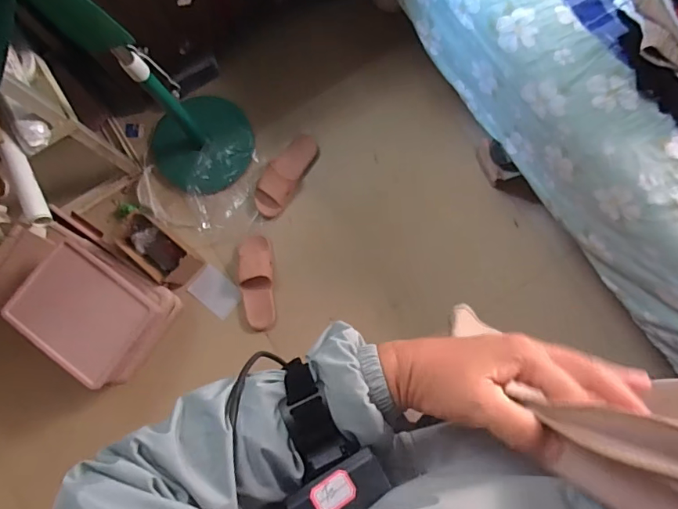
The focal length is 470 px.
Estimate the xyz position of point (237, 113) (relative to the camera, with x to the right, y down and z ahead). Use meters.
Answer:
(-0.286, -0.398, 1.333)

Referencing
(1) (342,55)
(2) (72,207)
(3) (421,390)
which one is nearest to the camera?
(3) (421,390)

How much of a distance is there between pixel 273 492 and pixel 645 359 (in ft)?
3.86

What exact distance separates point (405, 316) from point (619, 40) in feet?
2.64

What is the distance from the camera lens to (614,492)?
253 millimetres

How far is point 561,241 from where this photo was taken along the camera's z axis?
4.194ft

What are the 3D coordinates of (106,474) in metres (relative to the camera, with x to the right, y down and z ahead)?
(-0.145, 0.137, 0.295)

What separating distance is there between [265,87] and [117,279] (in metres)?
0.73

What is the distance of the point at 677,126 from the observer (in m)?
0.88

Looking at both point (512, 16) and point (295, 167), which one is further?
point (295, 167)

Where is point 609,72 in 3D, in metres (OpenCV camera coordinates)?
(0.518, -0.348, 0.905)

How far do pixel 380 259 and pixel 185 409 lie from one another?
41.70 inches

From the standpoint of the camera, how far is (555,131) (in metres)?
0.96

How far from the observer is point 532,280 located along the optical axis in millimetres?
1295

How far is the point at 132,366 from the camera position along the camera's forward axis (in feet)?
3.85

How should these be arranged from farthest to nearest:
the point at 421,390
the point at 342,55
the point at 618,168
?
the point at 342,55 → the point at 618,168 → the point at 421,390

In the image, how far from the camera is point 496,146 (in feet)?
3.79

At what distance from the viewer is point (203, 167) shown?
1.30 metres

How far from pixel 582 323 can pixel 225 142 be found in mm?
1088

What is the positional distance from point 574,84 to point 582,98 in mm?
31

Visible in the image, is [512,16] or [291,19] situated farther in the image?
[291,19]

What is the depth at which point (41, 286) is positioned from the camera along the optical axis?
113.1 centimetres

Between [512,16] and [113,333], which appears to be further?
[113,333]
